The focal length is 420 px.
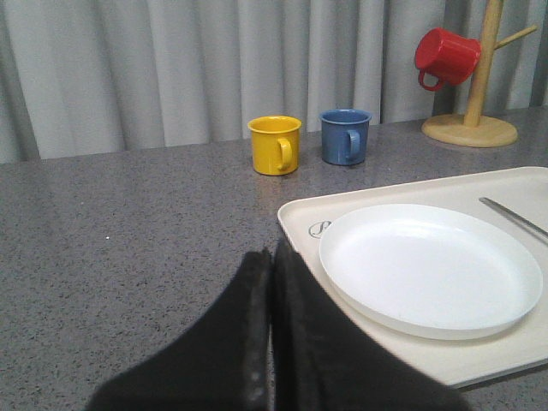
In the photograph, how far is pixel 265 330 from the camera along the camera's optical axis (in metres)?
0.08

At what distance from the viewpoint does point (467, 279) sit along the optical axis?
0.37 metres

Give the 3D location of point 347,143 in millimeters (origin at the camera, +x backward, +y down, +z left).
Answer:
(-614, -63, -106)

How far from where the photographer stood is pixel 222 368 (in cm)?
6.4

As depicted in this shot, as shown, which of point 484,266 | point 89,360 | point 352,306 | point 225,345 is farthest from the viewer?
point 484,266

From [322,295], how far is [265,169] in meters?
0.52

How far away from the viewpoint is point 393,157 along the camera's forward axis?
0.66 meters

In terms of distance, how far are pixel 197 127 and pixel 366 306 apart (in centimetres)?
50.6

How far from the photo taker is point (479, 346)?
30.8cm

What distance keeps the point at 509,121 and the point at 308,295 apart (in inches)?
33.02

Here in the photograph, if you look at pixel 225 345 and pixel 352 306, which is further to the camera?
pixel 352 306

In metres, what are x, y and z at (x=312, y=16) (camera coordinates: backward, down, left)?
(-0.713, -0.287, -0.063)

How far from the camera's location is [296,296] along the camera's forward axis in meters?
0.09

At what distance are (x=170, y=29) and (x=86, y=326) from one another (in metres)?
0.48

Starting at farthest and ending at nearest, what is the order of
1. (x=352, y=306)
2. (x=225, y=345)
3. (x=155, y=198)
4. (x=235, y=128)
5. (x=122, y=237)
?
(x=235, y=128) > (x=155, y=198) > (x=122, y=237) > (x=352, y=306) > (x=225, y=345)

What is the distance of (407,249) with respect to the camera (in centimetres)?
42.1

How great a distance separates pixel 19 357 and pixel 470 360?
33.0 centimetres

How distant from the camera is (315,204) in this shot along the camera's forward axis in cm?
50.8

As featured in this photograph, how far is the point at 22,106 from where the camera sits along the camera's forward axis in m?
0.68

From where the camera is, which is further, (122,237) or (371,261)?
(122,237)

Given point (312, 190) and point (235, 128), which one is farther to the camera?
point (235, 128)

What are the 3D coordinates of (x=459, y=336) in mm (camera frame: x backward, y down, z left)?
(-306, 108, -134)

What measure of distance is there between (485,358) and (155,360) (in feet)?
0.99
